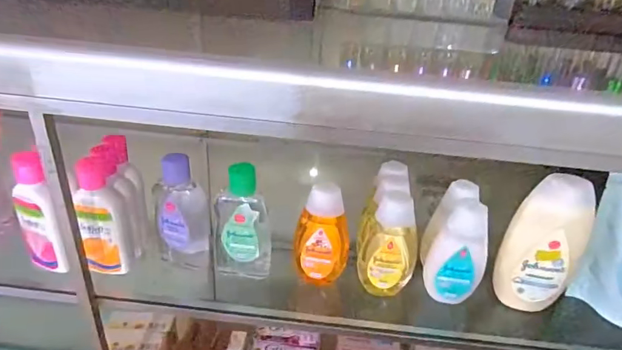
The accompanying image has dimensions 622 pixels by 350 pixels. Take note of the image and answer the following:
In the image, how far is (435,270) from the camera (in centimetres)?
45.5

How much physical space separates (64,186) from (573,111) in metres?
0.39

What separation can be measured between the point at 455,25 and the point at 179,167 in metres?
0.34

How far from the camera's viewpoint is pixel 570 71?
1.685ft

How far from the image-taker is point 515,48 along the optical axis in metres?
0.51

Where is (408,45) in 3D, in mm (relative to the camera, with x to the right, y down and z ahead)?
(113, -151, 512)

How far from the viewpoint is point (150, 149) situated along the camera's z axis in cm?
74.4

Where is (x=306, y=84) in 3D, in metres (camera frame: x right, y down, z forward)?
(-0.003, -0.059, 0.286)

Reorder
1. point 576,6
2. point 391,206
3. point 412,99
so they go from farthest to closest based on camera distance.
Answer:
point 576,6
point 391,206
point 412,99

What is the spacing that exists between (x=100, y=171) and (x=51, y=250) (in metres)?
0.11

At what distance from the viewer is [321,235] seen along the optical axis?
43.9 cm

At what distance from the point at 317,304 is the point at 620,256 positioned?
60.3 cm

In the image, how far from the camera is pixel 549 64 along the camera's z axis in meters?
0.51

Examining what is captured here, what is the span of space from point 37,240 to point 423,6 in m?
0.48

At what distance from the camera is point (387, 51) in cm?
51.5

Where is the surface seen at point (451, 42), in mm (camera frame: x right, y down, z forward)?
(161, -153, 507)

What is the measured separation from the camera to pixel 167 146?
2.501ft

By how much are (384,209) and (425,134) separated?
155 millimetres

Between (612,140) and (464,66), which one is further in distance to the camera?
(464,66)

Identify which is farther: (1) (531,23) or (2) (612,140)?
(1) (531,23)

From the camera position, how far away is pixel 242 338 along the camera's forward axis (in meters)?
0.62

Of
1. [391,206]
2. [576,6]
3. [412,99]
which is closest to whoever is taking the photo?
[412,99]
